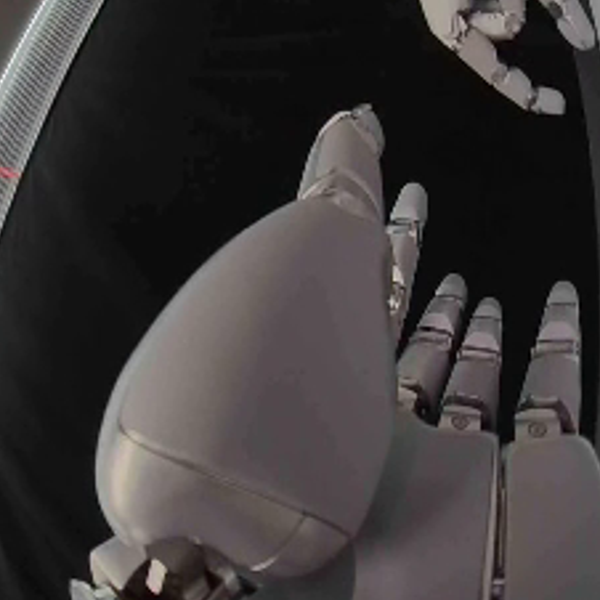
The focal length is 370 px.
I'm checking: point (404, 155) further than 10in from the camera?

yes

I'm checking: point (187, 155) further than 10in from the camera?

yes

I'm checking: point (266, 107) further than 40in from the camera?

no

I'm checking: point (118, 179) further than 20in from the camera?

yes

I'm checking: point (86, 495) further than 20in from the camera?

yes

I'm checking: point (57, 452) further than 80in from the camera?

no

